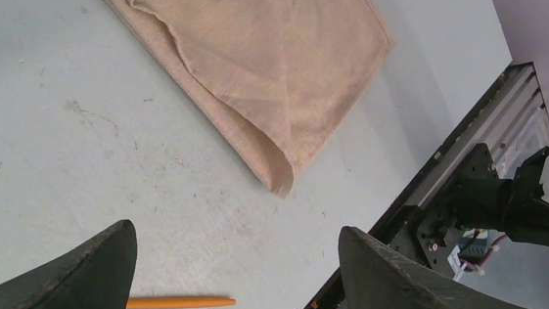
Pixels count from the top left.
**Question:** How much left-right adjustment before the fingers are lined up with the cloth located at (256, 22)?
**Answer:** Approximately 18 millimetres right.

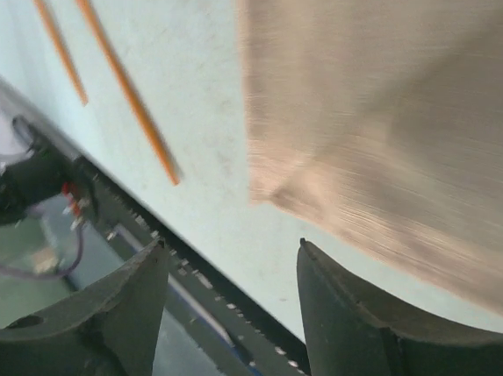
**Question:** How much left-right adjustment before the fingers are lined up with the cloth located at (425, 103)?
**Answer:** Approximately 64 millimetres right.

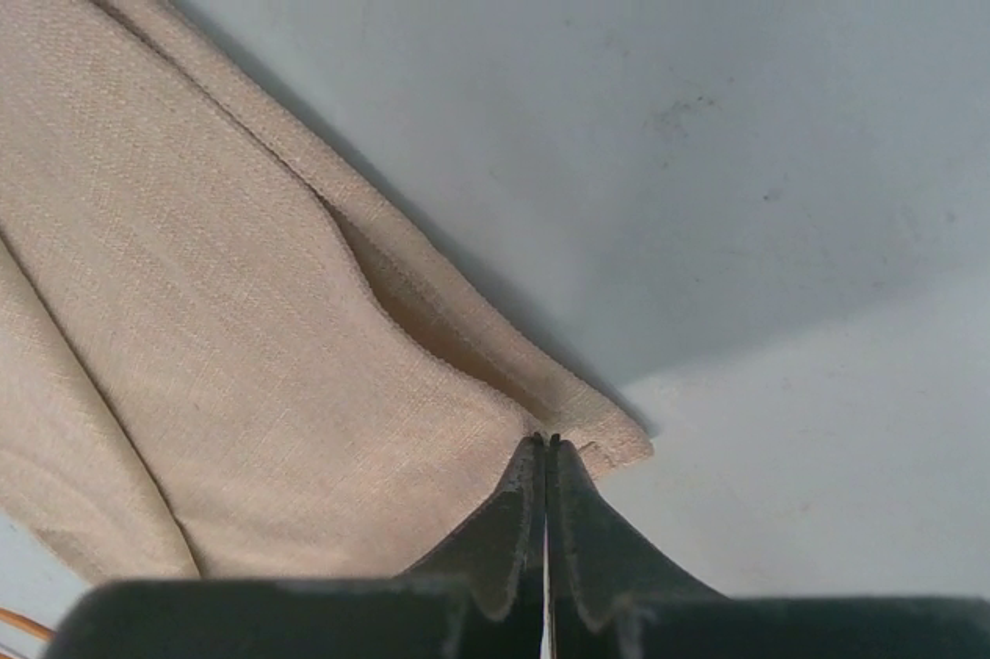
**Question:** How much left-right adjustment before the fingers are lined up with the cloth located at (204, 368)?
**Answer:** Approximately 98 millimetres left.

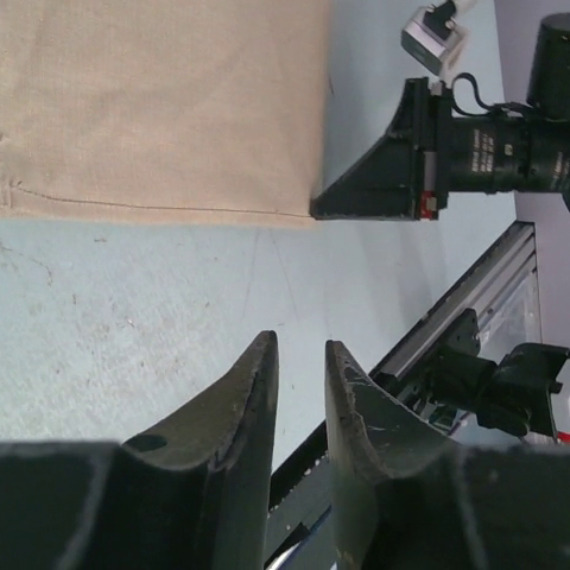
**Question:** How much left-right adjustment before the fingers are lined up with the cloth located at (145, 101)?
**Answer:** Approximately 93 millimetres left.

